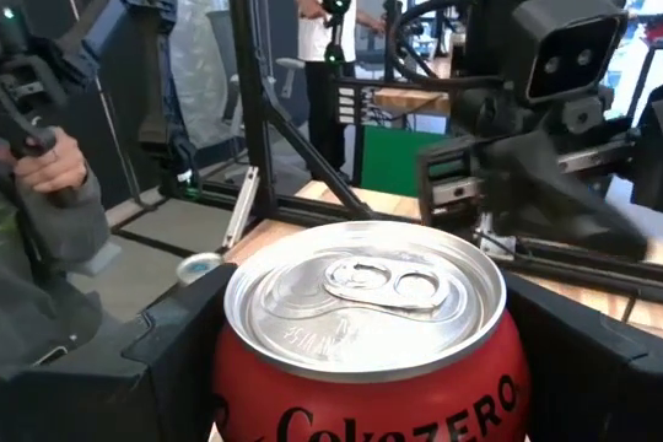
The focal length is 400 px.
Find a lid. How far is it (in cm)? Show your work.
Pixel: (364, 301)
Edges: (225, 301), (504, 301)
Apparent size = 504 − 225 = 279 px
Physical size ≈ 5.5 cm
Distance from the camera = focal length × physical size / apparent size = 400 × 5.5 / 279 = 7.9 cm
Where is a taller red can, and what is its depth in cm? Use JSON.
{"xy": [370, 355], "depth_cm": 6.7}
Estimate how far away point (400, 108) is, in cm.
171.3
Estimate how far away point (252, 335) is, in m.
0.072
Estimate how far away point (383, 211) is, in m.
0.806
